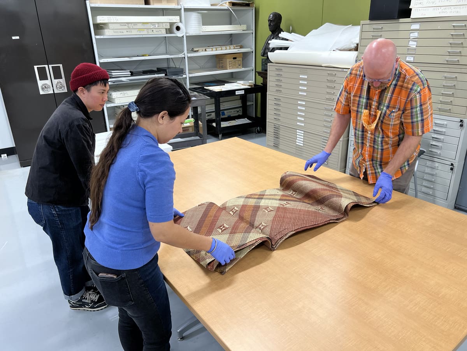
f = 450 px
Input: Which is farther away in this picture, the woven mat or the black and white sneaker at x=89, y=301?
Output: the black and white sneaker
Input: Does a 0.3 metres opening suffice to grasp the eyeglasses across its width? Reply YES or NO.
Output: YES
